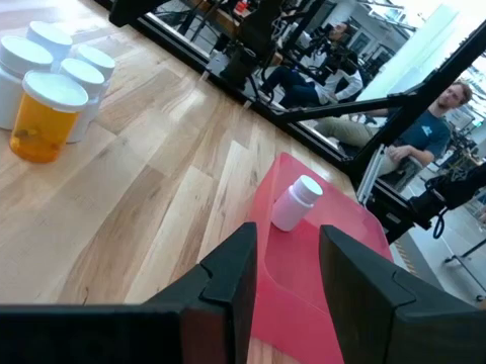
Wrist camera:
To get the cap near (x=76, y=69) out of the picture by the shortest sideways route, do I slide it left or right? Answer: Left
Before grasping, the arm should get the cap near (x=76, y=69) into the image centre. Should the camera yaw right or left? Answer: Left
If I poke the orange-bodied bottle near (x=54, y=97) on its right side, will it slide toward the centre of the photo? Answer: No
